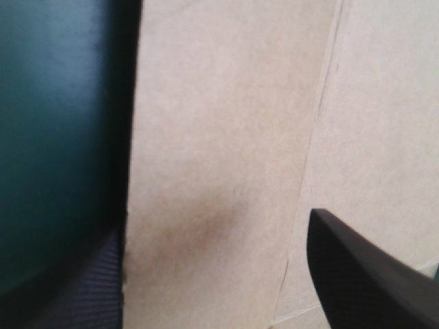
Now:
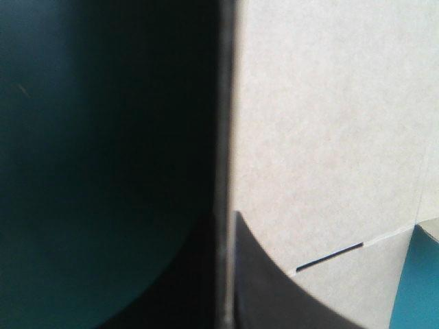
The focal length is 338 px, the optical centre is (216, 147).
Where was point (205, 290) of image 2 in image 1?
on the gripper
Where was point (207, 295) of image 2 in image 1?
on the gripper
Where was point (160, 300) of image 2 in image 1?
on the gripper
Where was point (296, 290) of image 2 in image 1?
on the gripper
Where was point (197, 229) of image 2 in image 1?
on the gripper
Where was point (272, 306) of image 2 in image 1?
on the gripper
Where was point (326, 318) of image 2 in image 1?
on the gripper
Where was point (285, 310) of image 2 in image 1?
on the gripper
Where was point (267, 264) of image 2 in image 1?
on the gripper
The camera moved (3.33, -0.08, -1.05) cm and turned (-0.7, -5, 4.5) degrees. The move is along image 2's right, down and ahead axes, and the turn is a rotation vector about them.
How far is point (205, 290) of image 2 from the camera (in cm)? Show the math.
Match in image 1: it moves with the camera, so can't triangulate
Depth ≈ 7.2 cm
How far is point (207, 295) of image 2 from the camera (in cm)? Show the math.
Match in image 1: it moves with the camera, so can't triangulate
Depth ≈ 7.1 cm
